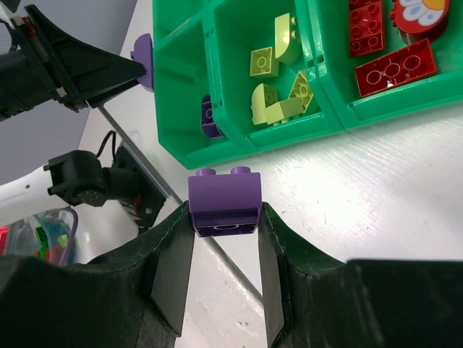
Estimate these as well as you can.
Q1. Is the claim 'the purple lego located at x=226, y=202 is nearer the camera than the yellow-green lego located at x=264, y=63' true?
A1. yes

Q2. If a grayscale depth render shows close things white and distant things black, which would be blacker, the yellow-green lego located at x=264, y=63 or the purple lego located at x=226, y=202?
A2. the yellow-green lego

